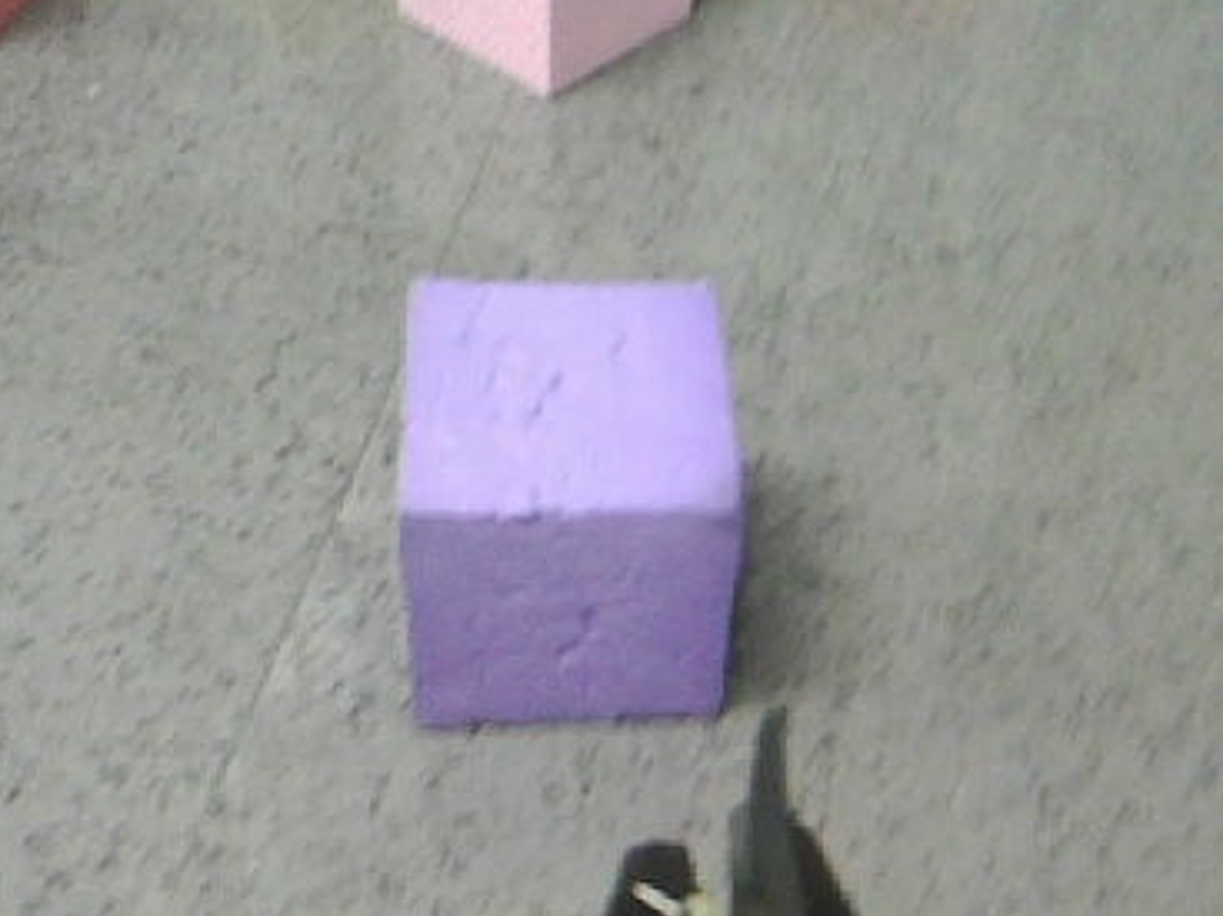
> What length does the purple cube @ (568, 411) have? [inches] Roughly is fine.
3 inches
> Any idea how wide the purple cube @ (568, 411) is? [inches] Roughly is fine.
2 inches
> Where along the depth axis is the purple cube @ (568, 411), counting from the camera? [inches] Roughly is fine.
11 inches
